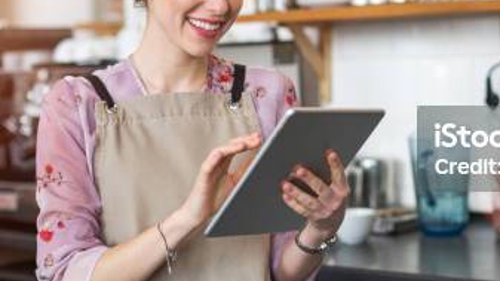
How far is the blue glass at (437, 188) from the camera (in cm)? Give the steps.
Edges: (416, 138), (426, 234)
True span: about 21.3 cm
Span in the image = sqrt((426 - 416)^2 + (234 - 138)^2) = 97 px
Focal length: about 1200 px
Depth = focal length * true span / span in the image = 1200 * 21.3 / 97 = 263.5 cm
